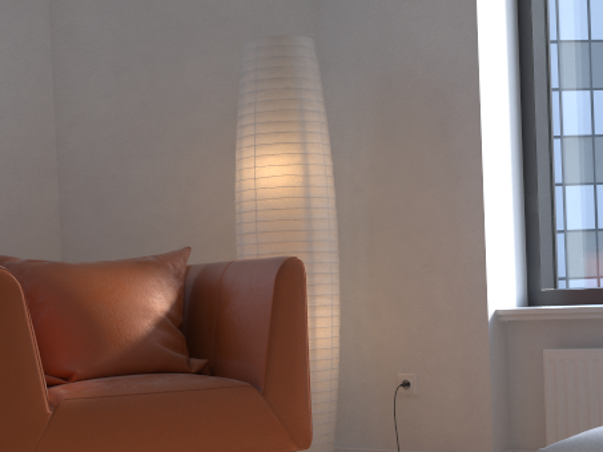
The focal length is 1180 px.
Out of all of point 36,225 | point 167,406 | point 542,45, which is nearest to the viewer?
point 167,406

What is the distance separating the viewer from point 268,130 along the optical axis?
3.95 m

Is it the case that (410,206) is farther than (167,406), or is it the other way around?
(410,206)

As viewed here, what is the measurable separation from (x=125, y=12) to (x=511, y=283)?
1.72 m

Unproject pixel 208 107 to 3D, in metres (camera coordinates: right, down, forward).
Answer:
(-0.35, -0.44, 4.43)

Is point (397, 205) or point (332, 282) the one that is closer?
point (332, 282)

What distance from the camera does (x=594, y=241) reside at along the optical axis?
4.38 metres

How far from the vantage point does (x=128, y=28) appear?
4385mm

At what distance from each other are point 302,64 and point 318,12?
1.90ft

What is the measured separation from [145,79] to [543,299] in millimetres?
1670

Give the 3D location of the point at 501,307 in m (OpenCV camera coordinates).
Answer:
(0.71, 0.29, 4.19)

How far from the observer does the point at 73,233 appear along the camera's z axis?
14.1 feet

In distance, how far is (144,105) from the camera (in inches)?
172

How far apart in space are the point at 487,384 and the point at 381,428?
0.47 meters

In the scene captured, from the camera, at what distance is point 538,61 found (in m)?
4.44

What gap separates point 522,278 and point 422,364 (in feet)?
1.63

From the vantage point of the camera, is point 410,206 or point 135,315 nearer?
point 135,315

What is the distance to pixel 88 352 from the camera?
3265mm

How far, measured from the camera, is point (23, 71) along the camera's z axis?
13.8 ft

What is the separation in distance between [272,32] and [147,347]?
161 centimetres

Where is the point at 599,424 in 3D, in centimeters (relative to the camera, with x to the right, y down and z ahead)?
(99, 66, 391)

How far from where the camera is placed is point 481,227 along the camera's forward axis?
413 cm

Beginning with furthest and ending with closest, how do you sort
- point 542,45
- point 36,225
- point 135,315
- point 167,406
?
point 542,45
point 36,225
point 135,315
point 167,406
